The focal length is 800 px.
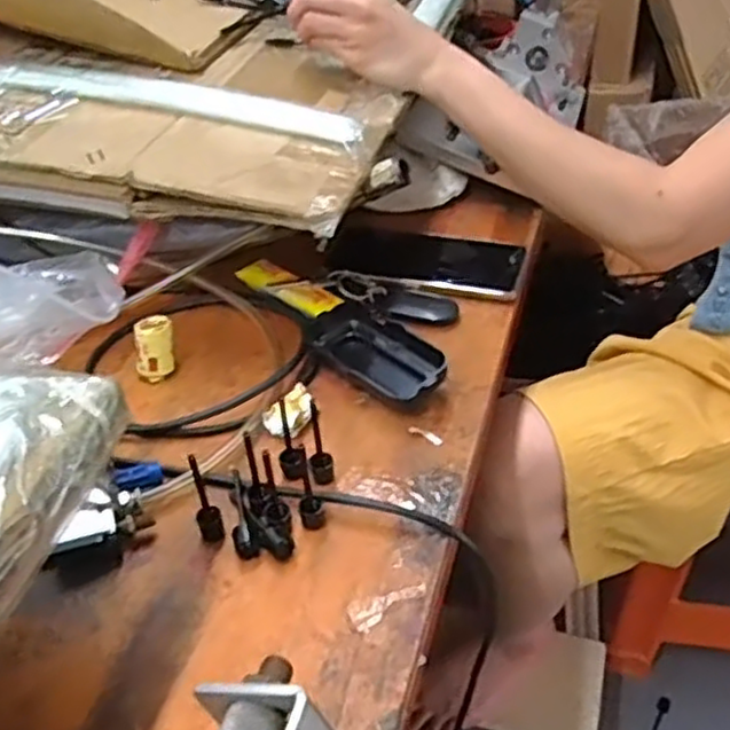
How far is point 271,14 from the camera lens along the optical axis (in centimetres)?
76.6

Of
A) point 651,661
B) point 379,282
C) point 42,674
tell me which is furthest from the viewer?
point 651,661

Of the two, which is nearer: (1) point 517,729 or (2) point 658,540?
(2) point 658,540

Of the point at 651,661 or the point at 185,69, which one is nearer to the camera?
the point at 185,69

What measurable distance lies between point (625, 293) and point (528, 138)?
0.341 meters

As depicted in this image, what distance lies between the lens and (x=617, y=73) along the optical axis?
2.067 meters

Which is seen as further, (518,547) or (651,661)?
(651,661)

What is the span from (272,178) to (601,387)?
321mm

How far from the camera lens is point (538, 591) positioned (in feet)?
2.386

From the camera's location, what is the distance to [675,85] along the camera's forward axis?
6.802 ft

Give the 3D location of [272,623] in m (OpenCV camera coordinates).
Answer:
(-0.049, 0.136, 0.423)

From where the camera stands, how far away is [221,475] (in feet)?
1.637

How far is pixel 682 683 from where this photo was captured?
108.1cm

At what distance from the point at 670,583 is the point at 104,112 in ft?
2.960

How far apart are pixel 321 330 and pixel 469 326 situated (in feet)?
0.371

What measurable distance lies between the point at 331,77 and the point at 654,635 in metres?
0.851

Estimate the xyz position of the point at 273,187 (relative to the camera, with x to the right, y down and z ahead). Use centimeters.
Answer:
(-6.3, -12.2, 55.3)

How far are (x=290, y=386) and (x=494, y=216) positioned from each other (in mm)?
287

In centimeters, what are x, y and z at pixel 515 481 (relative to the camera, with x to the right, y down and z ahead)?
(11.8, 9.2, 62.9)

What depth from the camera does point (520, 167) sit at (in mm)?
634

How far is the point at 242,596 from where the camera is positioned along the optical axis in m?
0.437

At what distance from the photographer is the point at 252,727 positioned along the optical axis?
0.308 m

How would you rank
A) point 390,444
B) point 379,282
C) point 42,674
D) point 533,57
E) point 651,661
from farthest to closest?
point 651,661, point 533,57, point 379,282, point 390,444, point 42,674
